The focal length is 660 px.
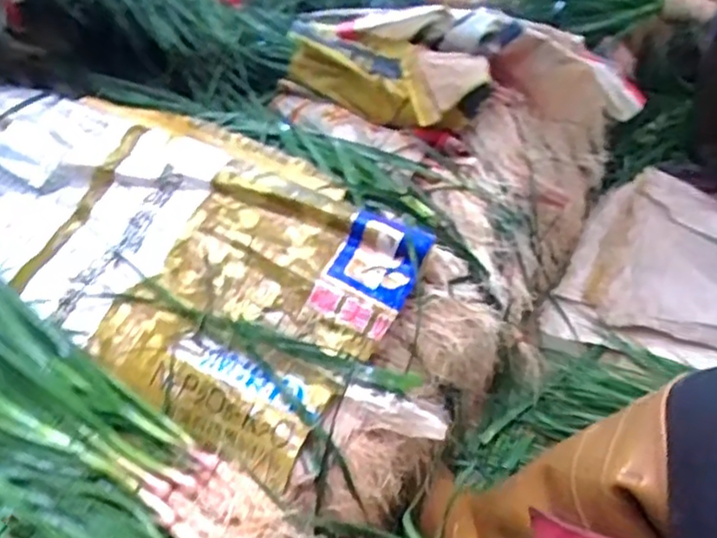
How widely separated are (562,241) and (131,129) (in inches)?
36.36

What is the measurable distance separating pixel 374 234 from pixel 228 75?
0.51 meters

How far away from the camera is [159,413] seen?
0.66m

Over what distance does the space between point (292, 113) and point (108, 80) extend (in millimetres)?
306

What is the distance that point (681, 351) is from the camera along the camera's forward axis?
3.804 feet

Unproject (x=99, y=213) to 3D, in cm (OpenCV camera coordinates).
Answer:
(-32.2, -6.8, 80.4)

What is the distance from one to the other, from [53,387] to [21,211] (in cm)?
28.7

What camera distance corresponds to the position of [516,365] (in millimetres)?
1080

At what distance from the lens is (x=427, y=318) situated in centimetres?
80.3

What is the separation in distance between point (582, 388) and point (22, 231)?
31.76 inches

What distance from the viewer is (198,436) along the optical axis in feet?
2.13

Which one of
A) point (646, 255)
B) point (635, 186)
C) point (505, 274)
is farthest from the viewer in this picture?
point (635, 186)

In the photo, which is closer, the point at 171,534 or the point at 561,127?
the point at 171,534

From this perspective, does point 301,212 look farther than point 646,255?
No

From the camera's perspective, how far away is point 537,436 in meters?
0.99

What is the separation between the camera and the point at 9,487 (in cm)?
55.5

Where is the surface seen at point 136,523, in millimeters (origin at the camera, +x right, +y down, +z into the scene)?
(-200, 229, 585)

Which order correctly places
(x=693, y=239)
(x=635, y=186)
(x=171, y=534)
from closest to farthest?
(x=171, y=534) → (x=693, y=239) → (x=635, y=186)

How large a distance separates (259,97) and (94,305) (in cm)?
54.4

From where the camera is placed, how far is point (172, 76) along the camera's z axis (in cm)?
101.0

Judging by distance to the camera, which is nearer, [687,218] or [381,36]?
[381,36]

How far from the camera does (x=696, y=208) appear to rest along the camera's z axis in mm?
1548

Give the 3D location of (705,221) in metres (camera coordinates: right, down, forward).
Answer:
(0.740, -0.101, 1.471)
